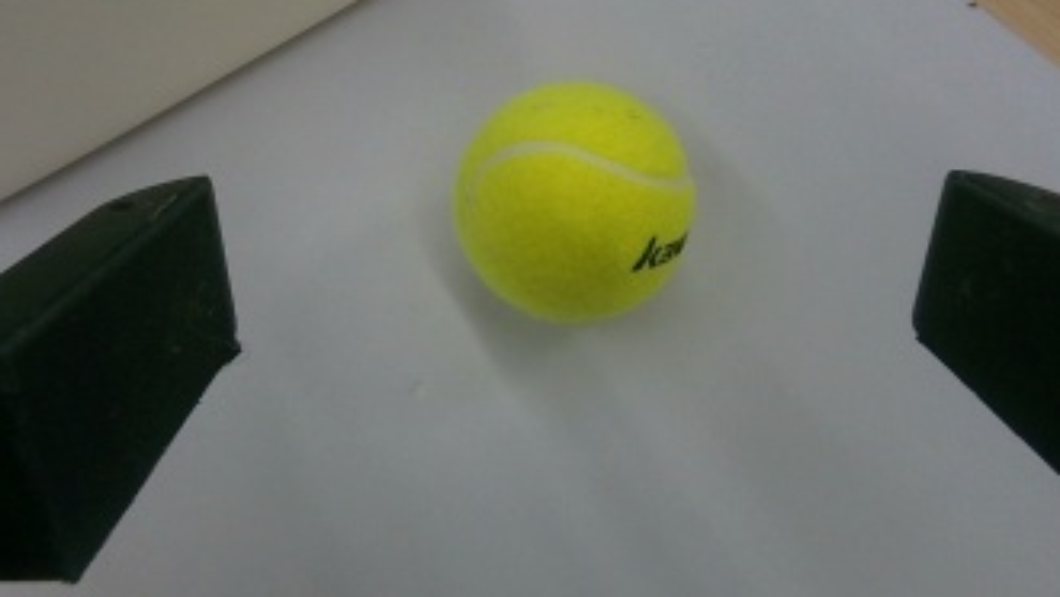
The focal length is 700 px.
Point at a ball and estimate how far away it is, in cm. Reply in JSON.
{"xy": [576, 200], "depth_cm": 16.9}
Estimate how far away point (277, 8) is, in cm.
23.9
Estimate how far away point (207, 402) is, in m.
0.21
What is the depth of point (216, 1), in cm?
22.1
